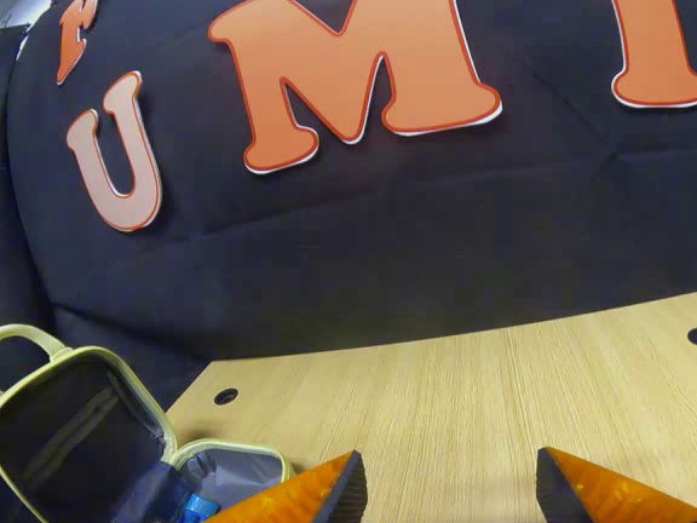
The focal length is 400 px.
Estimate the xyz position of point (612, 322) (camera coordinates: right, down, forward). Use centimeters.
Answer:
(42.2, 10.9, 51.6)

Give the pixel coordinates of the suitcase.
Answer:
(79, 442)

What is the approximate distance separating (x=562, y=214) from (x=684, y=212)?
209mm

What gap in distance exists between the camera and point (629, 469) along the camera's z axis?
27.1cm

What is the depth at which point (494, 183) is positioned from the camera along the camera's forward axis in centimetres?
48.2

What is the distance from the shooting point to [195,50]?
1.595 feet

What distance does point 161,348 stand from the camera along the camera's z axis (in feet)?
2.58

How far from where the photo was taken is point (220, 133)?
539 millimetres

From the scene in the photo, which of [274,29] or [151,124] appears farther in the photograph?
[151,124]

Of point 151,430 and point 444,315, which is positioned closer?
point 151,430

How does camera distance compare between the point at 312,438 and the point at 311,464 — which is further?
the point at 312,438

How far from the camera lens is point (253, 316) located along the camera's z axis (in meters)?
0.71

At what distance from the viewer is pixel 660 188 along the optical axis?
41.5 centimetres

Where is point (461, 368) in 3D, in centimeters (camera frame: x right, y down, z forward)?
(16.7, 18.4, 55.0)

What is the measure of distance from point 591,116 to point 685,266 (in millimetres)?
334

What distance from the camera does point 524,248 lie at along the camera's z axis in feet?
1.71

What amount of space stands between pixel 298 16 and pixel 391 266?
44.4cm

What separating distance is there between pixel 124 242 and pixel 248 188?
33.4 cm
